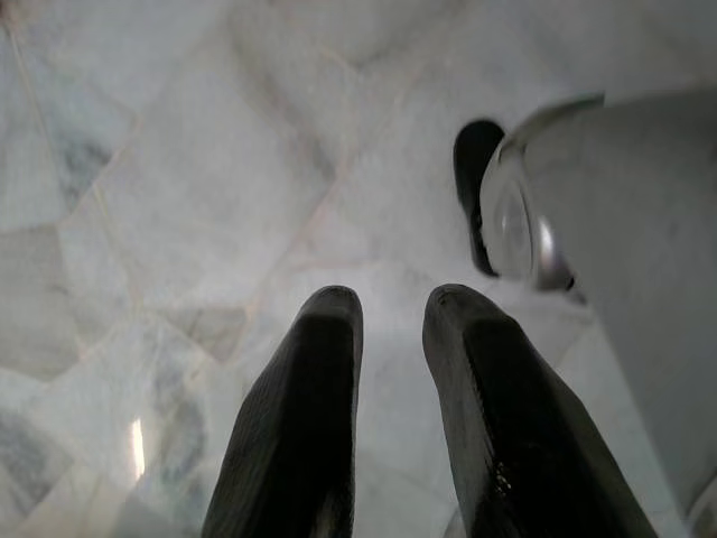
Input: How far from the camera would you say pixel (482,50) is? Reply in plain English.
Output: Along the camera's viewing axis, pixel (482,50) is 564 mm out.
Input: How far from the camera would you say pixel (132,517) is? Reply in plain English.
Output: Along the camera's viewing axis, pixel (132,517) is 823 mm out.
Input: How far from the camera would you say pixel (383,205) is? Reply in plain English.
Output: Along the camera's viewing axis, pixel (383,205) is 623 mm out.
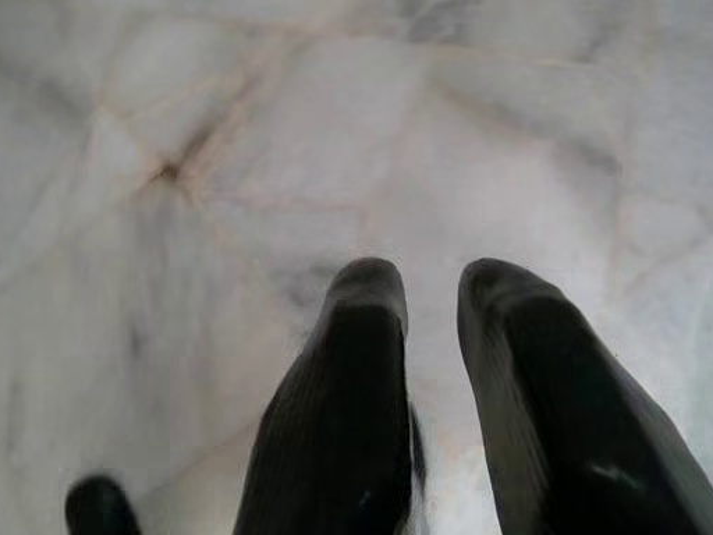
Input: How far from the camera would you say pixel (482,144) is? Reply in plain English.
Output: Along the camera's viewing axis, pixel (482,144) is 688 mm out.
Input: How far from the camera would you say pixel (300,265) is? Reply in plain English.
Output: Along the camera's viewing axis, pixel (300,265) is 682 mm out.
Input: How far from the camera would you say pixel (449,255) is? Reply in plain English.
Output: Along the camera's viewing axis, pixel (449,255) is 669 mm out.
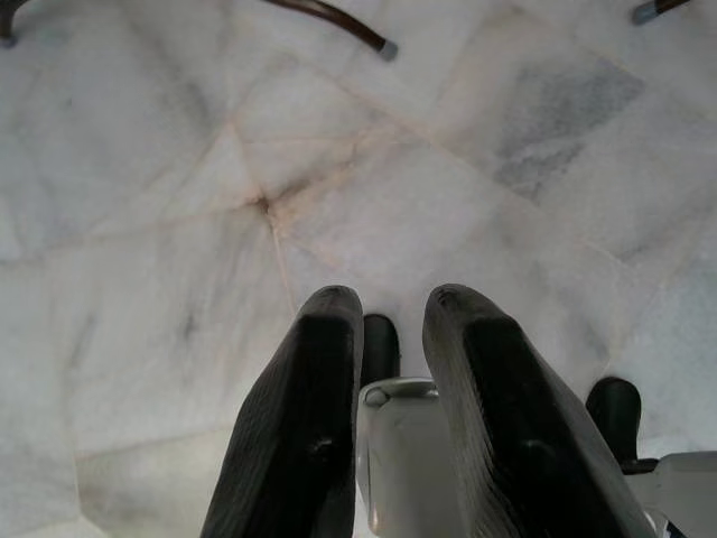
Input: How far from the camera would you say pixel (480,203) is? Reply in plain English.
Output: Along the camera's viewing axis, pixel (480,203) is 687 mm out.
Input: How far from the camera would you say pixel (663,434) is? Reply in plain English.
Output: Along the camera's viewing axis, pixel (663,434) is 644 mm out.
Input: How far from the camera would you say pixel (287,300) is? Reply in plain English.
Output: Along the camera's viewing axis, pixel (287,300) is 692 mm out.
